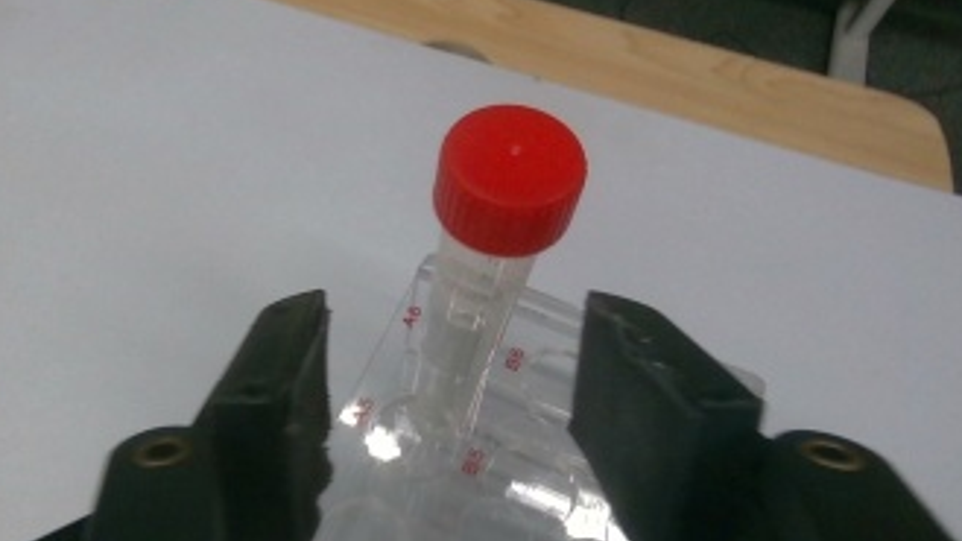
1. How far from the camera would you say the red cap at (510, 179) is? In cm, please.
8.7 cm
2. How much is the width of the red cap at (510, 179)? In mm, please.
19 mm
